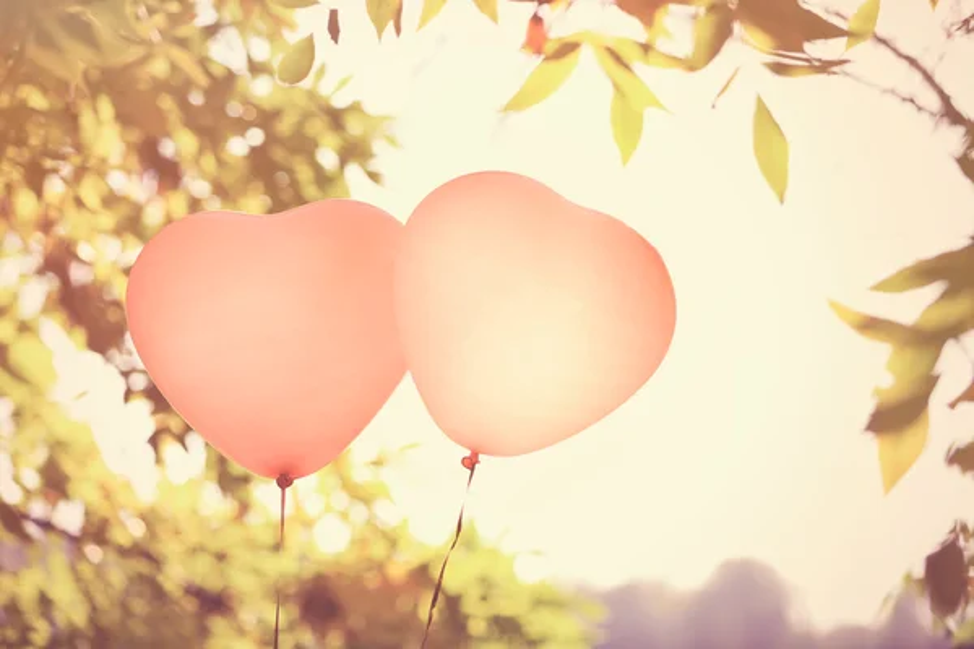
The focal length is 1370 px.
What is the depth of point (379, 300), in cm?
117.4
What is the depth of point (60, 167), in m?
1.374
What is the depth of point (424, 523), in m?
1.335
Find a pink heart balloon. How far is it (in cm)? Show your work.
Position in the image: (526, 312)
Edge pixels: (409, 221), (630, 396)
Span in pixels = √((630 − 409)² + (396 − 221)²) = 282 px
True span ≈ 23.4 cm
Depth = focal length × true span / span in pixels = 1370 × 23.4 / 282 = 113.7 cm
